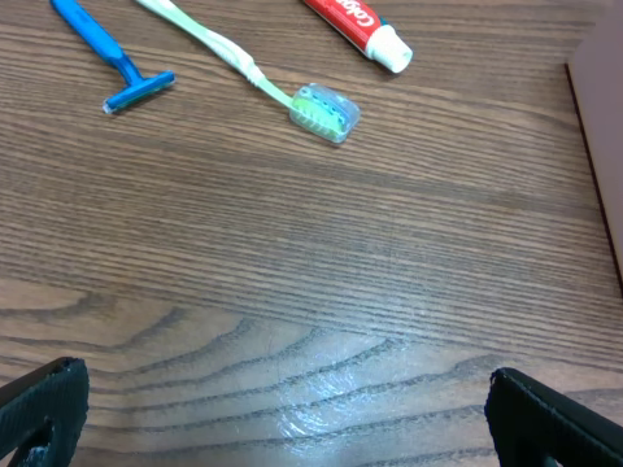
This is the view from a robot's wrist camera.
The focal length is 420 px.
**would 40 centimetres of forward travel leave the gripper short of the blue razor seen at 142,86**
No.

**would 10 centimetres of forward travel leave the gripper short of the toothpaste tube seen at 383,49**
Yes.

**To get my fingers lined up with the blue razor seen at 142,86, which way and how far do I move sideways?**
0.078 metres left.

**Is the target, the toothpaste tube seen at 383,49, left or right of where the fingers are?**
Right.

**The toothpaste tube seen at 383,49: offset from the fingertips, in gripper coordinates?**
0.060 metres right, 0.061 metres up, 0.209 metres forward.

